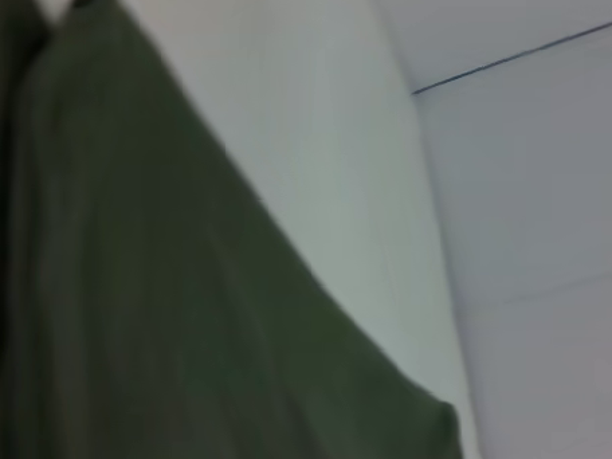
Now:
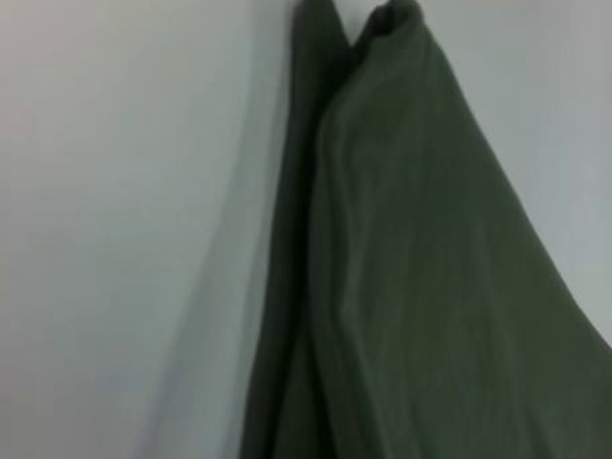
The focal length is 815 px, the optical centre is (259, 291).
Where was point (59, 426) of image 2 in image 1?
out of view
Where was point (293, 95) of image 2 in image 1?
out of view
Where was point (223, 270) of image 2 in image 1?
out of view
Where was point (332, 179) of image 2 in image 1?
[36, 144]
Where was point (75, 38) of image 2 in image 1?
out of view
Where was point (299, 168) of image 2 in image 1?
[4, 137]
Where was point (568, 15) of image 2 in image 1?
[293, 33]
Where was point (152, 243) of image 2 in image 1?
out of view
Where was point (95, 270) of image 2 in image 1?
out of view
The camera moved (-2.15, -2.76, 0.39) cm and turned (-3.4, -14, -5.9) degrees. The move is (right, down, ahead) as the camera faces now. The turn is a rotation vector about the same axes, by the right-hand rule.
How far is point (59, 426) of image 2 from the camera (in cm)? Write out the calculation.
Same point in image 1: out of view, so can't triangulate
Estimated depth ~ 15.9 cm
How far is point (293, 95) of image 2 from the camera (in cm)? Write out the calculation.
Same point in image 1: out of view, so can't triangulate
Estimated depth ~ 25.2 cm
